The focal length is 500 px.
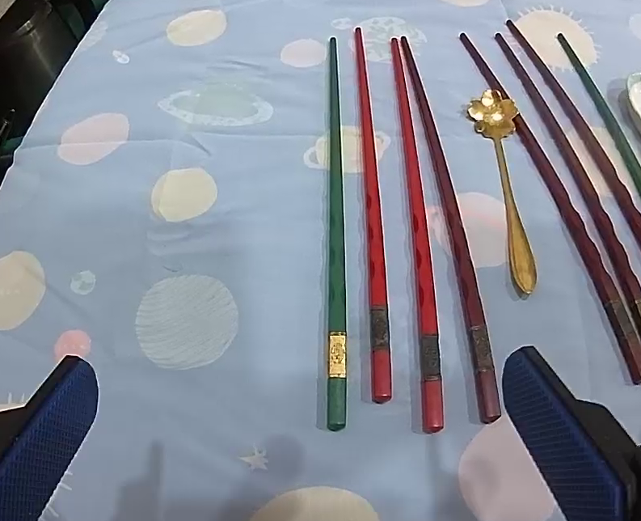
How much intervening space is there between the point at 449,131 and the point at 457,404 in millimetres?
144

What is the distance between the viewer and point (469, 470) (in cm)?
17.3

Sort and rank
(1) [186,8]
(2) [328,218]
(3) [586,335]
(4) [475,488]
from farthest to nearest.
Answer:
(1) [186,8]
(2) [328,218]
(3) [586,335]
(4) [475,488]

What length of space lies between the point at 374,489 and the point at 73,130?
0.27 metres

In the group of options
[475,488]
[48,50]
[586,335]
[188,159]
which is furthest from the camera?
[48,50]

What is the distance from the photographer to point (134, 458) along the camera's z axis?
0.600ft

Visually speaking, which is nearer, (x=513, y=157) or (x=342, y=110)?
(x=513, y=157)

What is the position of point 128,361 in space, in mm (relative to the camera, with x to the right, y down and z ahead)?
(-83, 46, 205)

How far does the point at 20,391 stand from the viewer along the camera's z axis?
0.20 metres

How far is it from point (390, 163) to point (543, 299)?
0.10 m

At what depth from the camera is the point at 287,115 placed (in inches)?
10.60

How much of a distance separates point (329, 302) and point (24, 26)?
0.53 m

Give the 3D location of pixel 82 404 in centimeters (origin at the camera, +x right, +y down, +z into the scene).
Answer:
(-5.4, 3.4, 10.2)

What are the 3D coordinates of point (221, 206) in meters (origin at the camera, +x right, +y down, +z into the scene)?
(-0.049, -0.026, 0.241)

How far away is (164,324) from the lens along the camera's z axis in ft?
0.70

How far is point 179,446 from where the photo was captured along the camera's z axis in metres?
0.19

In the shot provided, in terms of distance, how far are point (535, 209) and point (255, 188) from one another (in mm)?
140

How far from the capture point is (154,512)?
0.17 meters

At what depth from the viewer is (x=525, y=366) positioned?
10.5 centimetres

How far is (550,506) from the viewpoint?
0.16 m

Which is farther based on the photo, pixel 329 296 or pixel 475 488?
pixel 329 296

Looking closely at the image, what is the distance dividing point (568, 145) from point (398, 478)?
0.19 meters

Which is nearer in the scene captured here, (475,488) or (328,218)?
(475,488)
